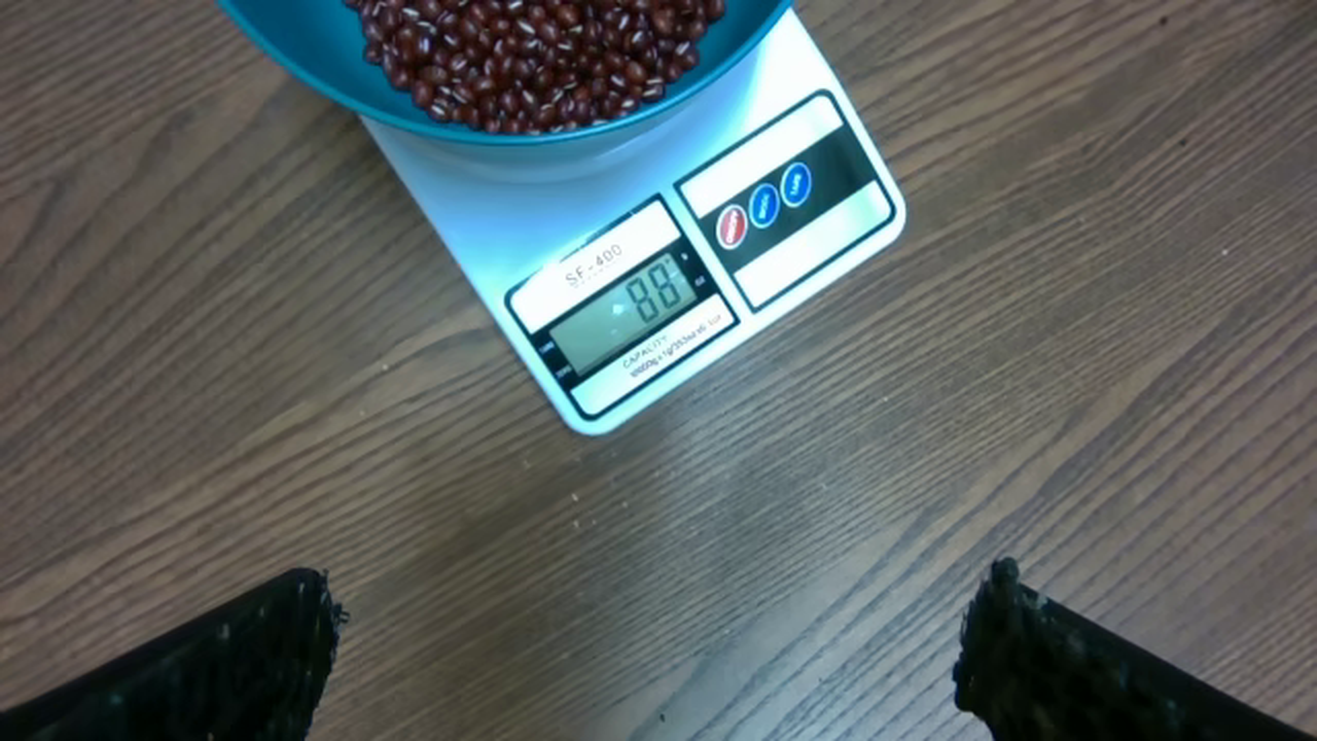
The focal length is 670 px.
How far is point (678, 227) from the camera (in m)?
0.24
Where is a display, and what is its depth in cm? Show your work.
Position in the image: (643, 301)
Endpoints: (565, 354), (685, 274)
Size in pixels = √((685 − 565)² + (354 − 274)²) = 144 px
Physical size ≈ 5.3 cm
Distance = focal length × physical size ÷ size in pixels = 670 × 5.3 ÷ 144 = 24.7 cm
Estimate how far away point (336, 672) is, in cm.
25.5
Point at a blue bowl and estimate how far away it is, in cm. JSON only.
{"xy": [313, 31], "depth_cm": 19.3}
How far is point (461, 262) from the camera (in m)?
0.24
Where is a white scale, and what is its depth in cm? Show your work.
Position in the image: (643, 248)
Endpoints: (474, 285), (820, 54)
Size in pixels = √((820 − 474)² + (285 − 54)²) = 416 px
Physical size ≈ 15.1 cm
Distance = focal length × physical size ÷ size in pixels = 670 × 15.1 ÷ 416 = 24.3 cm
